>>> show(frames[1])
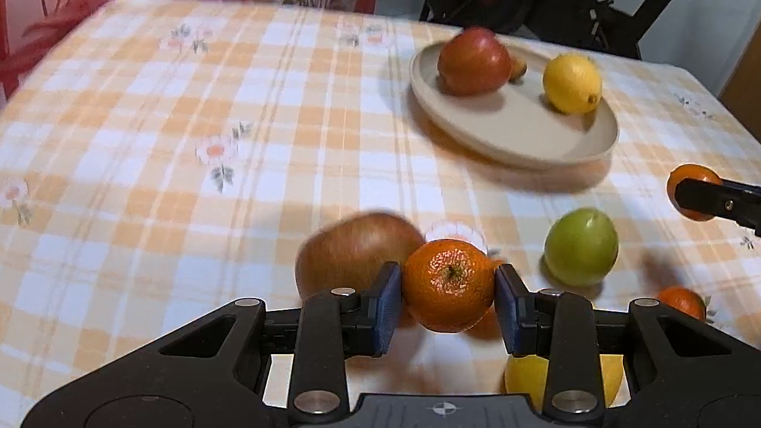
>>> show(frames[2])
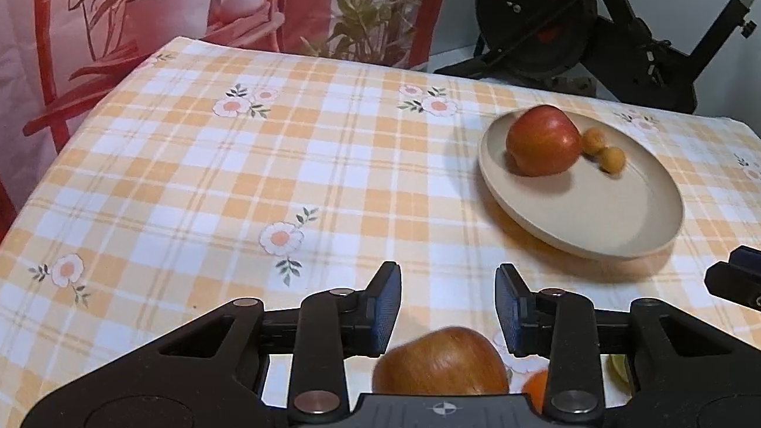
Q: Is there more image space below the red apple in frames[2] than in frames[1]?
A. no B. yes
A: A.
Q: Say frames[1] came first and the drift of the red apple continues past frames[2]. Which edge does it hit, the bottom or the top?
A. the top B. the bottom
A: B.
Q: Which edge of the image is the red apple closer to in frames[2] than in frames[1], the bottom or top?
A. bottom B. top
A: A.
